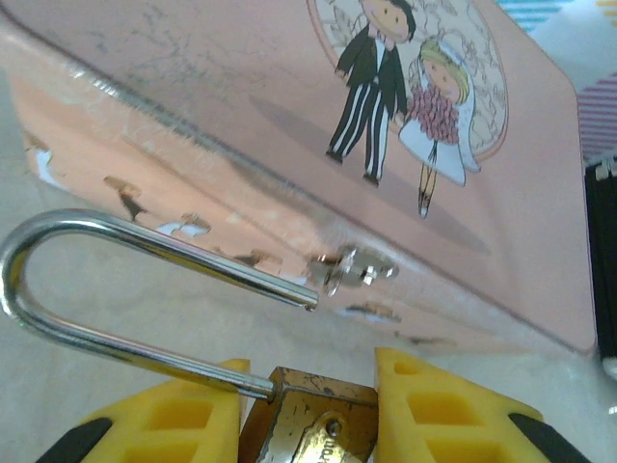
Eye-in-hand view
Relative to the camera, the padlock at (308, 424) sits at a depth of 7.5 centimetres.
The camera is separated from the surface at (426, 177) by 13.8 centimetres.
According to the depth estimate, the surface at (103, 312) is 14.9 centimetres from the camera.
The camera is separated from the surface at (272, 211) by 11.8 centimetres.
